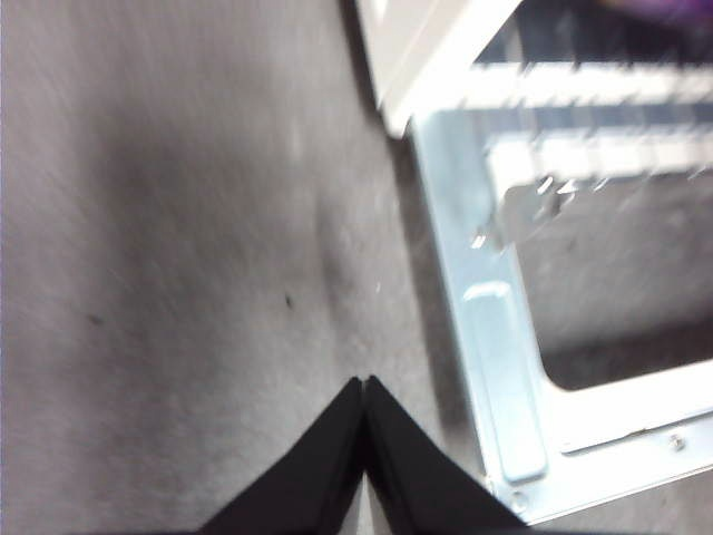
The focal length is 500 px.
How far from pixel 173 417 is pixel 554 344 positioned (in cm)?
17.5

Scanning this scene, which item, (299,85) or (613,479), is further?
(299,85)

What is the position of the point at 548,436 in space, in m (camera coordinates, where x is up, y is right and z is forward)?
(-0.063, 0.069, 0.190)

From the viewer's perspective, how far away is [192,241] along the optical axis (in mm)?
216

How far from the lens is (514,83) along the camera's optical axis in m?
0.21

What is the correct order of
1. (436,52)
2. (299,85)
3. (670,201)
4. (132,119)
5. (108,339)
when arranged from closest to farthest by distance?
1. (436,52)
2. (108,339)
3. (132,119)
4. (299,85)
5. (670,201)

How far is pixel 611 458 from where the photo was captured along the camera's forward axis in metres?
0.19

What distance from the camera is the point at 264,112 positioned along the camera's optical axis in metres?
0.24

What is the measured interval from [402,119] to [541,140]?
0.210ft

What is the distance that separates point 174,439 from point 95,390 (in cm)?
3.5

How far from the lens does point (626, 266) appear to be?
269mm

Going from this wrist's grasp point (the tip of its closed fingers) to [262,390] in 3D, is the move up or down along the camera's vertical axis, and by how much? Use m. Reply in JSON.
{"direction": "down", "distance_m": 0.021}

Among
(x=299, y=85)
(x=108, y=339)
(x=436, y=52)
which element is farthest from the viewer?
(x=299, y=85)

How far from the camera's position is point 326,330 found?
222 millimetres

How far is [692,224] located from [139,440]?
30.1 cm

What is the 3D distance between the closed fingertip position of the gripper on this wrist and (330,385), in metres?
0.10

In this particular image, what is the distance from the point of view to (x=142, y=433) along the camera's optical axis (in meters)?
0.19

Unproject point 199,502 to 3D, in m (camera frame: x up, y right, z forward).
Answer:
(-0.089, -0.063, 0.194)

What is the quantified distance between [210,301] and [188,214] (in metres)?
0.04

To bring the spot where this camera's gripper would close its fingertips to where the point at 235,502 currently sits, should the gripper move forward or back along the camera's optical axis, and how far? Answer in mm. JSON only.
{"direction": "back", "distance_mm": 49}

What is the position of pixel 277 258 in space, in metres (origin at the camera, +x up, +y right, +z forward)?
(0.005, -0.039, 0.224)

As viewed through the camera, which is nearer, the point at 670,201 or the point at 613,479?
the point at 613,479

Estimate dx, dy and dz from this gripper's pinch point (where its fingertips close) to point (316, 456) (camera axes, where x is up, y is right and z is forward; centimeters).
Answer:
(-0.2, -0.9, -3.8)

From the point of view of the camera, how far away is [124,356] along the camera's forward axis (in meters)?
0.20

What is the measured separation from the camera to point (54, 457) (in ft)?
0.61

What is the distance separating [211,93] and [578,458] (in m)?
0.22
